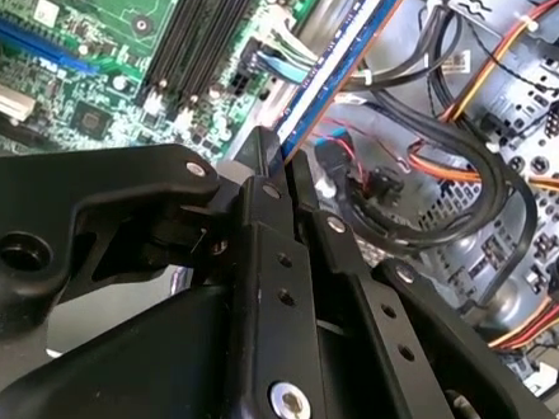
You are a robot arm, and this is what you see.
<question>what is distance of the surface at (93,208) to the camera
1. 0.085 m 2. 0.060 m</question>
<answer>1</answer>
<question>how far between the surface at (118,1) and the surface at (156,119)
1. 0.074 m 2. 0.038 m 3. 0.104 m 4. 0.053 m</question>
<answer>1</answer>
<question>depth from camera for the surface at (156,119)
1. 0.085 m 2. 0.314 m 3. 0.163 m 4. 0.044 m</question>
<answer>2</answer>
<question>In terms of distance to the camera, which is greater: the surface at (172,70) or the surface at (436,332)?
1. the surface at (172,70) 2. the surface at (436,332)</question>
<answer>1</answer>
<question>Is the surface at (215,65) more distant from the camera than 0.7 m?
1. No 2. Yes</question>
<answer>1</answer>
<question>How much is the distance from the surface at (93,208) to the surface at (172,70)?
1. 0.449 m 2. 0.225 m</question>
<answer>2</answer>
<question>Using depth, how far is the surface at (436,332) from the surface at (215,65)?
1. 0.330 m 2. 0.228 m 3. 0.693 m 4. 0.479 m</question>
<answer>2</answer>
